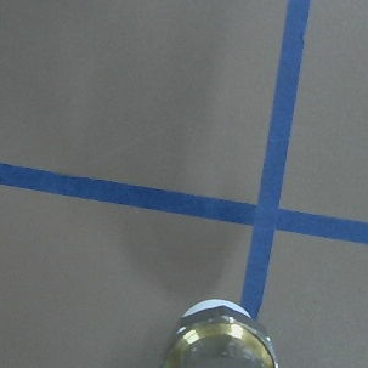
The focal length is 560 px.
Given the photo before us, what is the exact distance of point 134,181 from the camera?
0.260 metres

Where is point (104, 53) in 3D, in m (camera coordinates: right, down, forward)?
(-0.036, -0.059, 0.255)

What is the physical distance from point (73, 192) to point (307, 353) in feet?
0.435

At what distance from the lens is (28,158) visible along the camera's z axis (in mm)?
261

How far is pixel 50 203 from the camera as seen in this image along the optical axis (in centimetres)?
26.2

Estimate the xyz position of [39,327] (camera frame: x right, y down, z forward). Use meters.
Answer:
(-0.068, 0.067, 0.268)

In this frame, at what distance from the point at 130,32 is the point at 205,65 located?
0.122ft

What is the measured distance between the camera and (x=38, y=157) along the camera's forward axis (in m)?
0.261

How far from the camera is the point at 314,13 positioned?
251 mm

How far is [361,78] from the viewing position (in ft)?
0.831

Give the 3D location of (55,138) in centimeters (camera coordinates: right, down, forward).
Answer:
(-5.9, -2.1, 26.0)

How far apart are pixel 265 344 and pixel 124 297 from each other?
7.8 centimetres

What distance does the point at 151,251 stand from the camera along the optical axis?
0.863 feet

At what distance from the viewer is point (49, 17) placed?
0.255 metres

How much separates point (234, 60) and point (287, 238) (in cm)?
8.5

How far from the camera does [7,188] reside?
0.860ft

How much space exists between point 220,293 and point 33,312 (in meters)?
0.088

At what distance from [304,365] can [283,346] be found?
13 millimetres
